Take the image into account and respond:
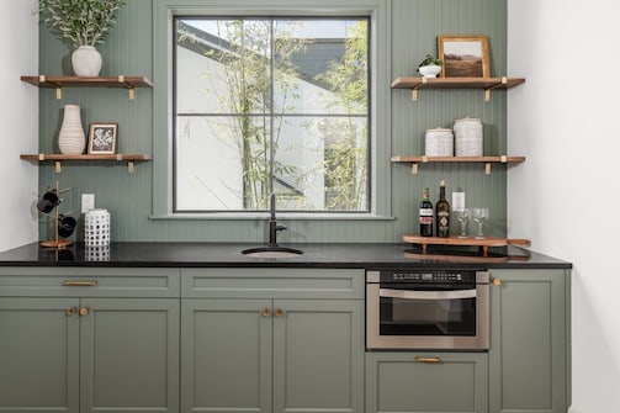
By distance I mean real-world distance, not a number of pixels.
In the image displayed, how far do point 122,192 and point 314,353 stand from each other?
157 centimetres

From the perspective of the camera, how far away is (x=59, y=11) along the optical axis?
306 centimetres

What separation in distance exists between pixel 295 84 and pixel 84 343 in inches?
86.0

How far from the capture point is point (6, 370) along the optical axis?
2513 mm

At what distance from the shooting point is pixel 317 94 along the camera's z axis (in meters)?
3.73

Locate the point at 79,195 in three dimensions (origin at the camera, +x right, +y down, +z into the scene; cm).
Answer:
(-145, -7, 319)

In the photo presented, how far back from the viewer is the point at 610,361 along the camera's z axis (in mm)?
2373

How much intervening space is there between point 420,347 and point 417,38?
6.11ft

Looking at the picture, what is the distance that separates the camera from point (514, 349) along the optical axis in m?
2.67

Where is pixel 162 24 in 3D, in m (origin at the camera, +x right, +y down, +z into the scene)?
(-0.92, -1.14, 3.17)

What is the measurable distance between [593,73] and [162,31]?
2.38 meters

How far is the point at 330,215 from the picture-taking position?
10.9 ft

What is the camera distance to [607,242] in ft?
7.80

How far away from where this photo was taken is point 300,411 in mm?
2623

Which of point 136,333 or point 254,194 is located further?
point 254,194

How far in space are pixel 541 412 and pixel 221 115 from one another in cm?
246

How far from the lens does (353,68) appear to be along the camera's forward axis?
3.69 meters

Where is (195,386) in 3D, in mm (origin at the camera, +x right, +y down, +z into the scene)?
(-573, 896, 2586)

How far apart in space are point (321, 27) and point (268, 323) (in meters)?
2.08

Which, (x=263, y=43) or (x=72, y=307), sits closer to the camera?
(x=72, y=307)

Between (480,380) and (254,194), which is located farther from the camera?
(254,194)
